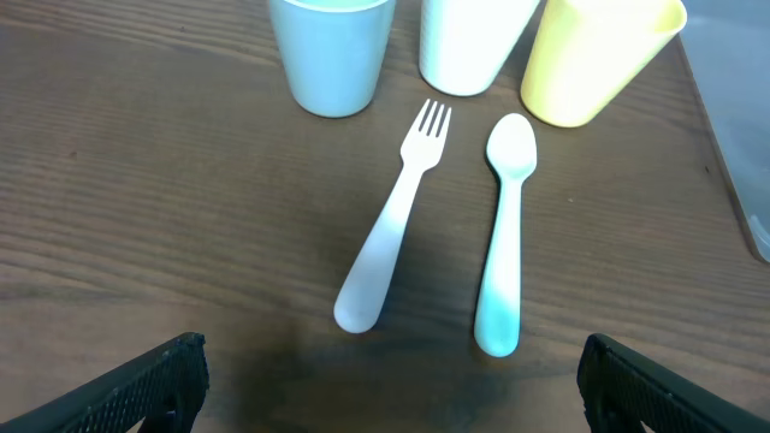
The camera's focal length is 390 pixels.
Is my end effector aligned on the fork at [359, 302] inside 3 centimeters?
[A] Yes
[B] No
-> [B] No
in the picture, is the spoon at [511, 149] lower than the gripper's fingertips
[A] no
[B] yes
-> [A] no
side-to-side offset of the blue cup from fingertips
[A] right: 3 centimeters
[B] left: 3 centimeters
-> [B] left: 3 centimeters
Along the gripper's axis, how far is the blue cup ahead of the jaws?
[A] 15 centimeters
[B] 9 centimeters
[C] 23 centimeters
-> [A] 15 centimeters
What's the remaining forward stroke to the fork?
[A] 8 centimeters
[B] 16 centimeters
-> [A] 8 centimeters
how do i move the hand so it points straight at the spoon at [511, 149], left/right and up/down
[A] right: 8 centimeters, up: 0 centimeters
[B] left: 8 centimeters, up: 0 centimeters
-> [A] right: 8 centimeters, up: 0 centimeters
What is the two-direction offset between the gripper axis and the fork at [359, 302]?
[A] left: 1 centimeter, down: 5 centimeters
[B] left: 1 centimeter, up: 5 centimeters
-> [A] left: 1 centimeter, down: 5 centimeters
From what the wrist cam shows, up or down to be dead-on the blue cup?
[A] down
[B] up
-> [B] up
